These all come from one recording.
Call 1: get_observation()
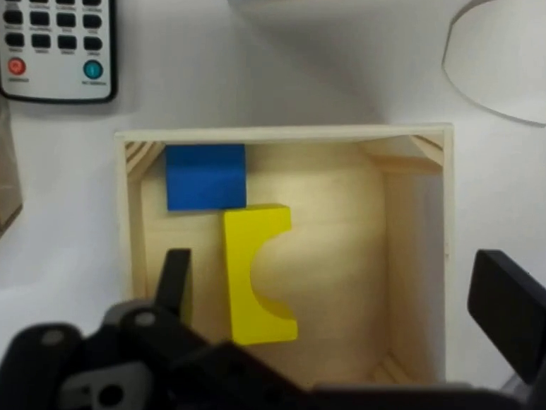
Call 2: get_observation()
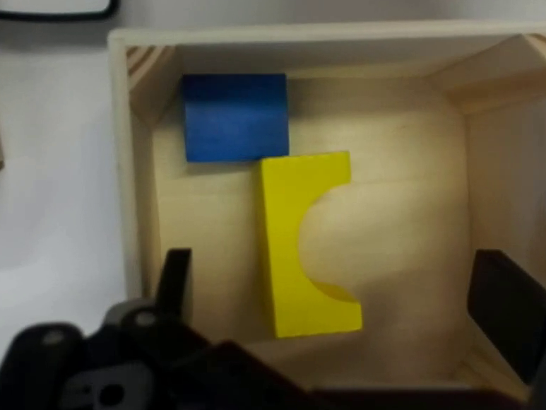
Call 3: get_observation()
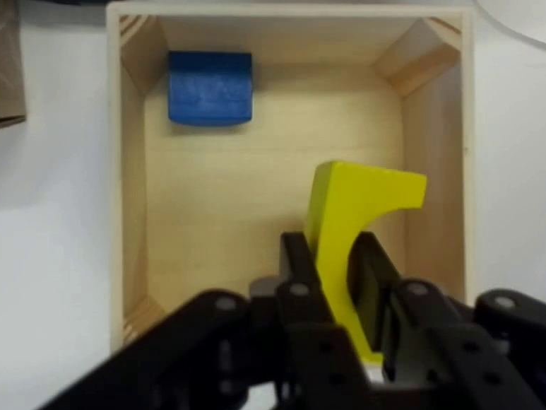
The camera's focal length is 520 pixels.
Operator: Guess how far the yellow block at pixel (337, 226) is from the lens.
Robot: 6.4 inches.
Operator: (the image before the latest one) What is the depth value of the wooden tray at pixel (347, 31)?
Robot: 5.6 inches.
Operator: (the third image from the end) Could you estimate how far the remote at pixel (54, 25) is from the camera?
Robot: 8.1 inches.
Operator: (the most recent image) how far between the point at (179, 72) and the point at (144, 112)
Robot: 1.1 inches.
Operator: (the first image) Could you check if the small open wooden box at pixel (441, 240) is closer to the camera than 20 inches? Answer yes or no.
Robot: Yes.
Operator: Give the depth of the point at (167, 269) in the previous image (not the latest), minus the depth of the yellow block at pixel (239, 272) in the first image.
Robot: -3.6 inches.
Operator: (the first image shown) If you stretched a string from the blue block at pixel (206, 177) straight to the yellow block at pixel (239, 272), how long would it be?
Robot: 1.8 inches.
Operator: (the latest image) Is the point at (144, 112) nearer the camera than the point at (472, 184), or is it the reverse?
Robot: The point at (472, 184).
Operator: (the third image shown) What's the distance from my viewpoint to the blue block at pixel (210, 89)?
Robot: 8.7 inches.
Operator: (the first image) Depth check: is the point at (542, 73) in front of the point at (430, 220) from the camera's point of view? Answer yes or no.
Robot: No.
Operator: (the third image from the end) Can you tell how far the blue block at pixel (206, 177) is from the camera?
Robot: 9.1 inches.
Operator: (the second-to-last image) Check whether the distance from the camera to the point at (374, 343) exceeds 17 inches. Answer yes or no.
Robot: No.
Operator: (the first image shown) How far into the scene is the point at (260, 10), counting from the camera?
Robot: 9.4 inches.
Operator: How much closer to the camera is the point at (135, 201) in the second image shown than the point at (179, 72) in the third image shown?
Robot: 3.4 inches.
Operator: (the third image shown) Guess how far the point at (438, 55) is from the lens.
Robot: 8.0 inches.
